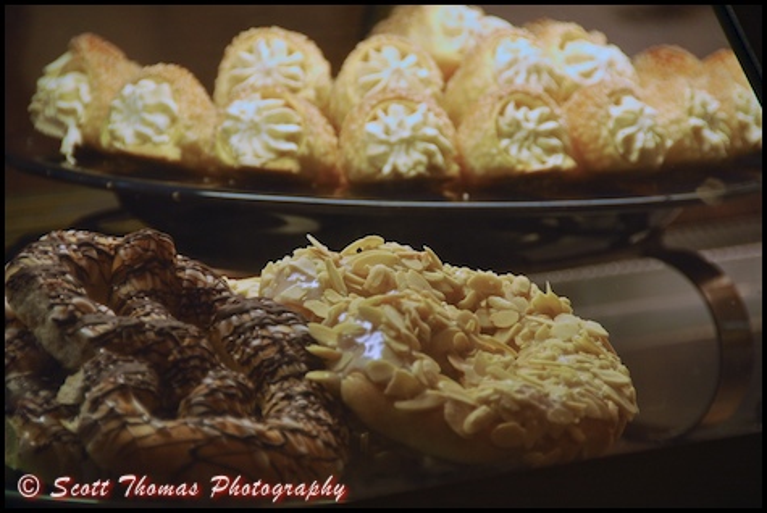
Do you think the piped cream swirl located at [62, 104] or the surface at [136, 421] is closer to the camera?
the surface at [136, 421]
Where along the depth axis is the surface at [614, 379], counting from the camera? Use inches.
31.2 in
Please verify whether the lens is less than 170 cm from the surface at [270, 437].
yes
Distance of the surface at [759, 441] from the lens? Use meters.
0.826 m
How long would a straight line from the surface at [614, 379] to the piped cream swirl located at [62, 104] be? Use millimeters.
266 mm
